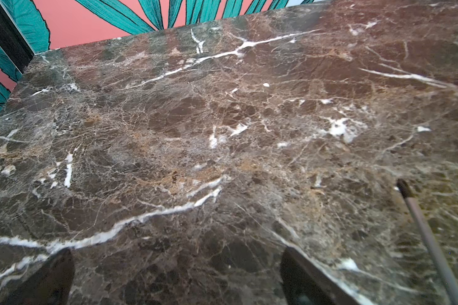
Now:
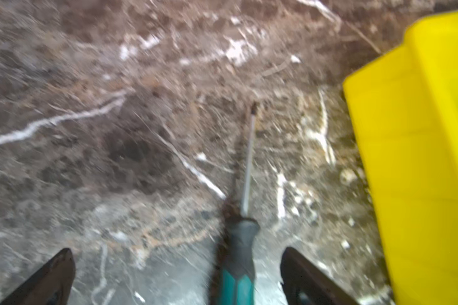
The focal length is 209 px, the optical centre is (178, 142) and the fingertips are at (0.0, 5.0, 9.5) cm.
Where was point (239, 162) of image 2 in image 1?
[417, 273]
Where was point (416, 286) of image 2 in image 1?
out of view
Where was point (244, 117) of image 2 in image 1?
[390, 202]
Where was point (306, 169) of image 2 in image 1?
out of view
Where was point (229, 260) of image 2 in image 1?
out of view
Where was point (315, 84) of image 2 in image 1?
out of view
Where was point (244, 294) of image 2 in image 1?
out of view
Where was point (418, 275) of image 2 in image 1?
out of view
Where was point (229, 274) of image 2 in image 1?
out of view
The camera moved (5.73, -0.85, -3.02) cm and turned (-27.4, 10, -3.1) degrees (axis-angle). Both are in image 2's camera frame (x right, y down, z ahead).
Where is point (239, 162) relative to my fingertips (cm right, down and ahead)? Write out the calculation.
In image 1: (417, 273)
Lens distortion: small
With the camera's turn undone = (417, 273) rotated by (27.4, -10, 3.1) degrees = (318, 158)
Parallax in x = 318 - 239 = 79 px
Pixels from centre = 318 - 178 = 140 px
Depth = (focal length * move right - pixels from centre * move ahead) / parallax = (209 * 5.73 - 140 * (-3.02)) / 79 = (1197.57 - (-422.8)) / 79 = 1620.37 / 79 = 20.5 cm
Right of the camera = (x - centre x) * depth / focal length = (239 - 178) * 20.5 / 209 = 6.0 cm
Down from the camera = (y - centre y) * depth / focal length = (162 - 142) * 20.5 / 209 = 2.0 cm
Offset = (right, down, depth) - fingertips = (6.0, 2.0, 20.5) - (0.0, 5.0, 9.5) = (6.0, -3.0, 11.0) cm
Would closing now pinch that exact spot? no
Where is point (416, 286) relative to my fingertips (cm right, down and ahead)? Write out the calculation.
In image 1: out of view, so can't triangulate
Estimated depth ~ 16.2 cm
Right of the camera ~ 18.5 cm
Down from the camera ~ 10.5 cm
Offset = (right, down, depth) - fingertips = (18.5, 10.5, 16.2) - (0.0, 5.0, 9.5) = (18.5, 5.5, 6.7) cm
Would closing now pinch that exact spot? no
